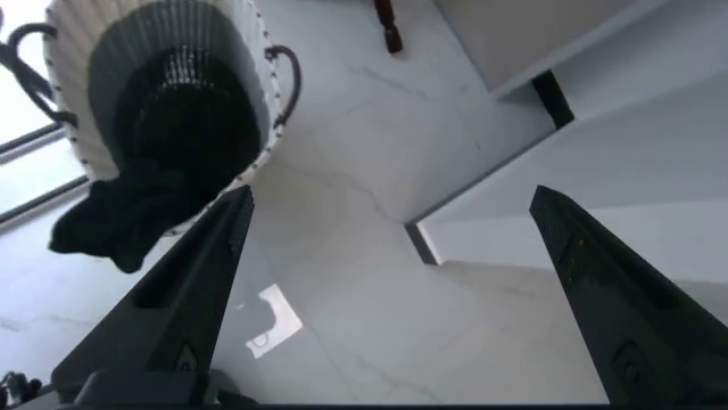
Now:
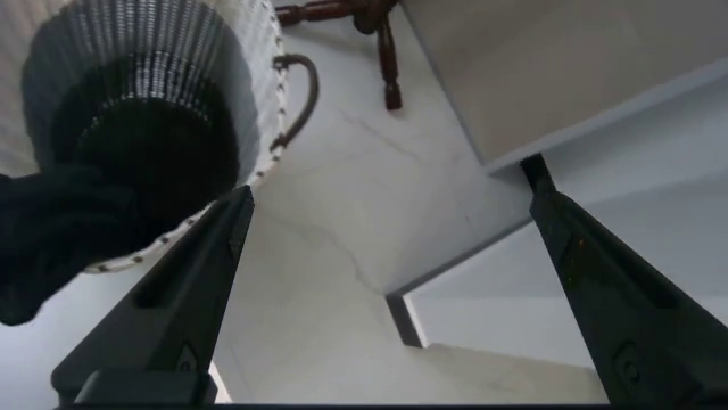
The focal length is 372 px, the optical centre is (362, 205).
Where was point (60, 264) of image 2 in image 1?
[148, 233]
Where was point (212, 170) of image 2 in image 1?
[240, 138]
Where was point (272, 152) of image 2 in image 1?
[275, 129]
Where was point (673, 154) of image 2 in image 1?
[671, 61]
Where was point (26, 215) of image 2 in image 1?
[120, 204]
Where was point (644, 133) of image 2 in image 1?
[643, 43]
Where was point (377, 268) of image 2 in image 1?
[393, 201]
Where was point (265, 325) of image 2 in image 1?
[304, 257]
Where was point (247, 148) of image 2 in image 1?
[261, 120]
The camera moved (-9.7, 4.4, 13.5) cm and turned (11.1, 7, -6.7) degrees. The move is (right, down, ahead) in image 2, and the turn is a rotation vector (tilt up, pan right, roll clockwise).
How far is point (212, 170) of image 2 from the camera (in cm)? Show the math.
In image 1: (240, 138)
Lens distortion: small
Corrected for the turn = (240, 138) rotated by (-11.1, -7, 6.7) degrees = (195, 192)
Parallax in y = 192 - 170 = 22 px
Pixels from centre = 192 - 205 = -13 px
Depth = (focal length · move down - pixels from centre · move ahead) / parallax = (372 · 4.4 - (-13) · 13.5) / 22 = (1636.8 - (-175.5)) / 22 = 1812.3 / 22 = 82.4 cm
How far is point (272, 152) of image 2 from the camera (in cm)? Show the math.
In image 1: (275, 129)
Lens distortion: small
Corrected for the turn = (275, 129) rotated by (-11.1, -7, 6.7) degrees = (234, 188)
Parallax in x = 234 - 272 = -38 px
Pixels from centre = 234 - 362 = -128 px
Depth = (focal length · move right - pixels from centre · move ahead) / parallax = (372 · (-9.7) - (-128) · 13.5) / (-38) = (-3608.4 - (-1728)) / (-38) = -1880.4 / (-38) = 49.5 cm
